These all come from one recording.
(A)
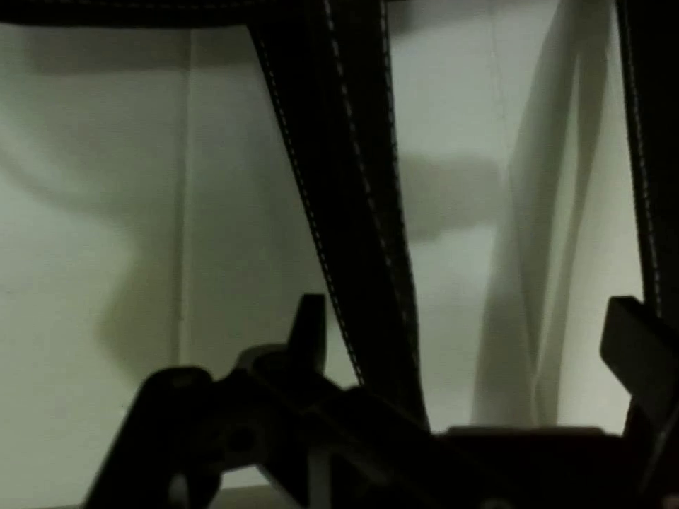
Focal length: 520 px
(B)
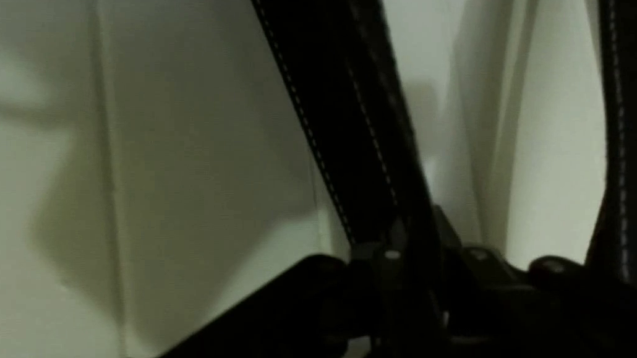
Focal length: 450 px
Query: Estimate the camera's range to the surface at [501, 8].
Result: Approximately 22.6 cm.
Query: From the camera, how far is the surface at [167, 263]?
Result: Approximately 18.5 cm.
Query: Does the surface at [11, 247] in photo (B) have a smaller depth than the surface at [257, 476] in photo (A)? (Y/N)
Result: Y.
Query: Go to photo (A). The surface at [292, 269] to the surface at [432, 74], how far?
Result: Approximately 13.2 cm.
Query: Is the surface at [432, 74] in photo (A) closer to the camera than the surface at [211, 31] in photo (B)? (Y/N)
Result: N.
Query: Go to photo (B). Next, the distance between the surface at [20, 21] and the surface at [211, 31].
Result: Approximately 7.2 cm.
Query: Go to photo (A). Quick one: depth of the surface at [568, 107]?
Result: Approximately 28.7 cm.
